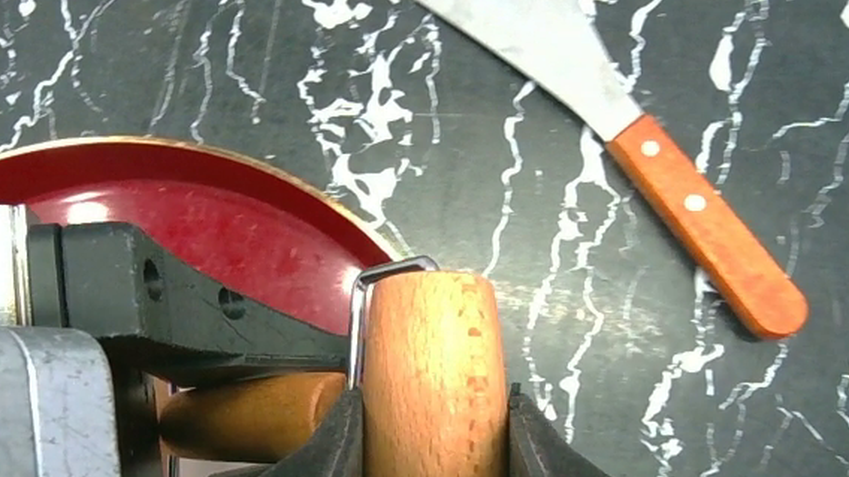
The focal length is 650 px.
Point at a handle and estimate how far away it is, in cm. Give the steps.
Location: (760, 292)
Edges: (628, 128), (792, 332)
Size in pixels = √((792 − 628)² + (332 − 128)²) = 262 px
True size ≈ 11.3 cm
Distance = focal length × true size ÷ size in pixels = 650 × 11.3 ÷ 262 = 28.0 cm
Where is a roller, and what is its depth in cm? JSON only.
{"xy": [434, 382], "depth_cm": 12.6}
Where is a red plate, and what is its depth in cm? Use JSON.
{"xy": [232, 214], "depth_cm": 28.0}
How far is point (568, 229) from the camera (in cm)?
29.2
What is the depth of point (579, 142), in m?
0.30
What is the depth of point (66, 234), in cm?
11.5
